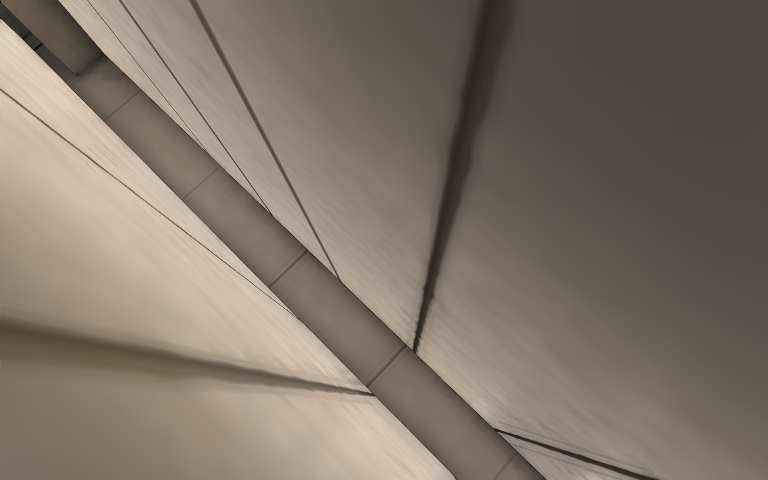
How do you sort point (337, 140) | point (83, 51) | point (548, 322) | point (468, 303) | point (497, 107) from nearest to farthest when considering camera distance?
point (497, 107), point (548, 322), point (337, 140), point (468, 303), point (83, 51)

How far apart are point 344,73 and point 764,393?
0.204m

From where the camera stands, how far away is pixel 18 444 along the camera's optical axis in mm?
61

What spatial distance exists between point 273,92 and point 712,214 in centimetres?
29.6

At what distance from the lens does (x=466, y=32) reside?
0.150 metres

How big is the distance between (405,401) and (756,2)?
3.434 ft

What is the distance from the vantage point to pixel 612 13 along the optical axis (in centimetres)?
10.8

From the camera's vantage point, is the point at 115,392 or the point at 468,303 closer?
the point at 115,392

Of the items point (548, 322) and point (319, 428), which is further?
point (548, 322)

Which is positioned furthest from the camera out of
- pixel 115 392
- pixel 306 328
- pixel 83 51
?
pixel 83 51

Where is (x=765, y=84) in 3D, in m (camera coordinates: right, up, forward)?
(0.069, 0.028, 0.095)

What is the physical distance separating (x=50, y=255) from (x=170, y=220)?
39.0 centimetres

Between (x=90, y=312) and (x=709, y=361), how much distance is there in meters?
0.197

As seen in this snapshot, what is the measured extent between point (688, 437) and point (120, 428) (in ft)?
0.889

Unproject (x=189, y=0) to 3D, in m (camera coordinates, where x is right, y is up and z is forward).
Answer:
(-0.128, 0.158, 0.346)

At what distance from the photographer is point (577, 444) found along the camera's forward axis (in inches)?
19.65

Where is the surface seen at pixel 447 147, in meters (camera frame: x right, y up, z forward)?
(0.026, 0.038, 0.217)

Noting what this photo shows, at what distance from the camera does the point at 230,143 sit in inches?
30.16

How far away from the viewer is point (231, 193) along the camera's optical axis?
1.212 metres

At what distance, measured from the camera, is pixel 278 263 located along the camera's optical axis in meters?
1.160

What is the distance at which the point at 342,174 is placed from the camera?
391mm

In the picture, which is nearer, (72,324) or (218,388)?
(72,324)

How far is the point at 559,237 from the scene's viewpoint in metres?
0.203
